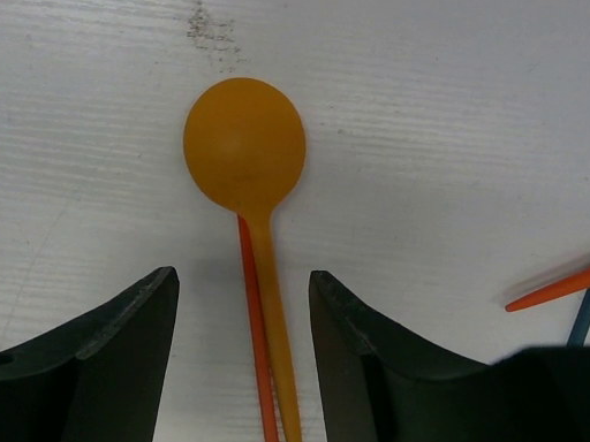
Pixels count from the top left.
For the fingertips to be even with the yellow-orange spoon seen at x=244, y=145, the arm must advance 1.3 in.
